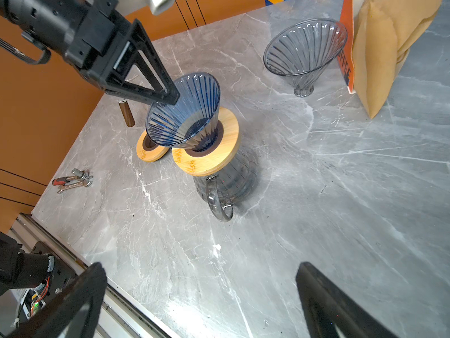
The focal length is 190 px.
After turning the image a quarter turn clockwise, would the brown paper coffee filter at (x=378, y=58) sit below or above the wooden collar at (x=220, y=152)?
below
After a horizontal flip of the picture, which one should I tell a viewer is the rightmost, the brown paper coffee filter at (x=378, y=58) or the wooden collar at (x=220, y=152)?
the wooden collar
